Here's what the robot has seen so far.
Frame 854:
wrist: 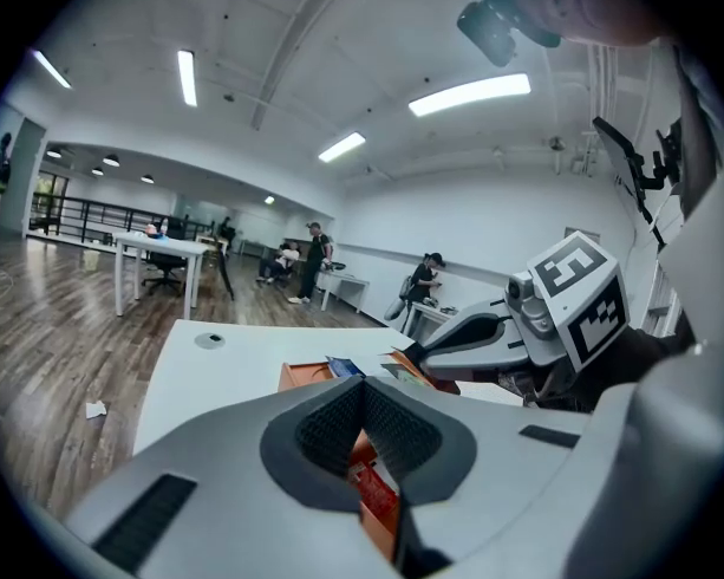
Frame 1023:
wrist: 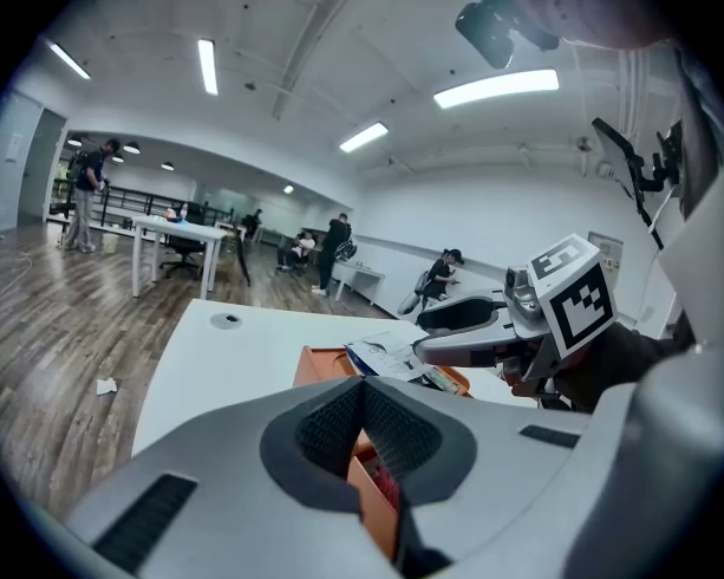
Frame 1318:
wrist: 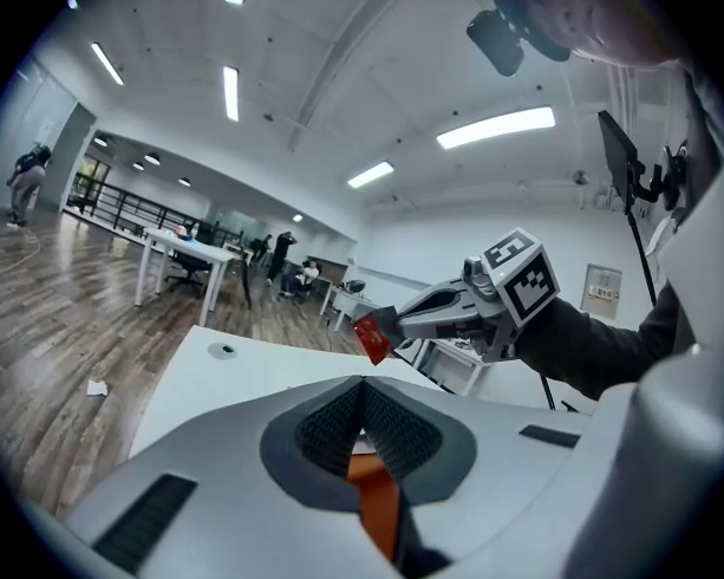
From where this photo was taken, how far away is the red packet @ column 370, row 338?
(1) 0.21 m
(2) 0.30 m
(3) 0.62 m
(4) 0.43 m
1
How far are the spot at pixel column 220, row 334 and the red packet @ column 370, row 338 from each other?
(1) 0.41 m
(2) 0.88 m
1
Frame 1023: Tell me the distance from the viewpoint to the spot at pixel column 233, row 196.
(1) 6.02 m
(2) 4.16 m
2
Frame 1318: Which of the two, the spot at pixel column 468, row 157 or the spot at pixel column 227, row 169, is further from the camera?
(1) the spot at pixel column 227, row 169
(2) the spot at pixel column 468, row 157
1
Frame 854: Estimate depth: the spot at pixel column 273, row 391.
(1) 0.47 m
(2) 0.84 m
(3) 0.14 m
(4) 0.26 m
4
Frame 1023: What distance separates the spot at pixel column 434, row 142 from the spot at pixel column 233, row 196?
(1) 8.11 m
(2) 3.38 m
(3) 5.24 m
3
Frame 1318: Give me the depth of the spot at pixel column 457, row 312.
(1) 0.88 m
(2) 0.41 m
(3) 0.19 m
3
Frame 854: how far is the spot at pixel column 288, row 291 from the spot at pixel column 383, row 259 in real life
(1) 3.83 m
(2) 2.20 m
2
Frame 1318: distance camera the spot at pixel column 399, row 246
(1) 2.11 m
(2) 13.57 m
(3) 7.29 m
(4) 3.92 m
4
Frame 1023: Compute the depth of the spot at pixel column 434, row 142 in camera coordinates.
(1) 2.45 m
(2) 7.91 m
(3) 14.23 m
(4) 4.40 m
1
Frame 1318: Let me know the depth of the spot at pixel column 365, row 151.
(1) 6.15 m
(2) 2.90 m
2
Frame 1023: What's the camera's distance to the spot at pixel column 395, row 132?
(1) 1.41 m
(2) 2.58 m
2
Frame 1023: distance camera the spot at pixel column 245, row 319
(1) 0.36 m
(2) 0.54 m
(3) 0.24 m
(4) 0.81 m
1
